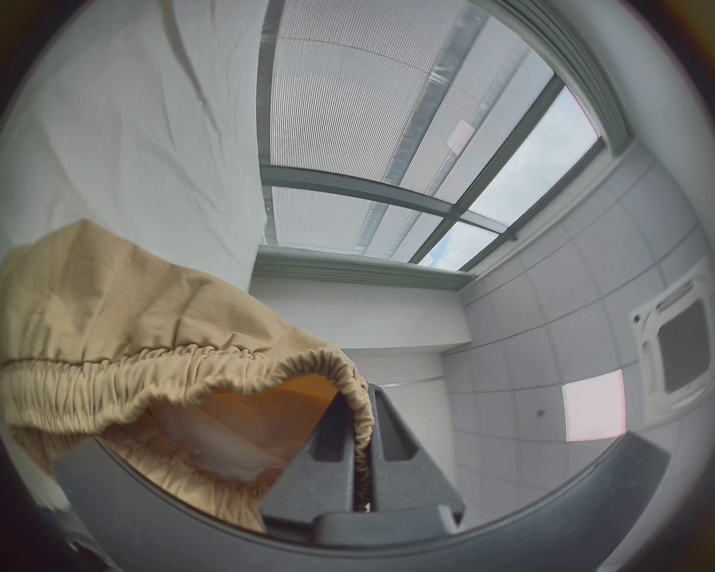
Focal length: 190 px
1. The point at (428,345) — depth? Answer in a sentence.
The point at (428,345) lies at roughly 7.4 feet from the camera.
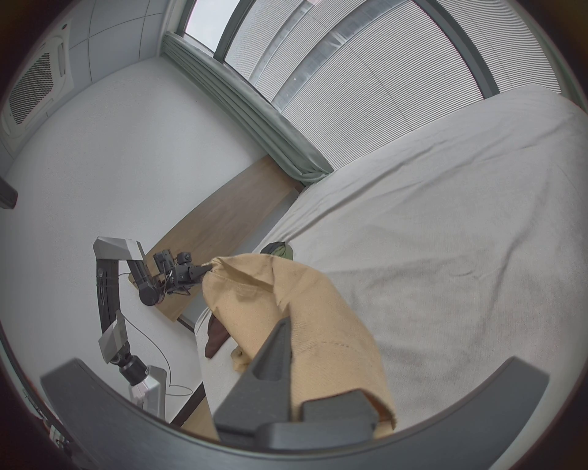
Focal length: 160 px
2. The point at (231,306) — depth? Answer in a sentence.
The point at (231,306) lies at roughly 0.8 feet from the camera.
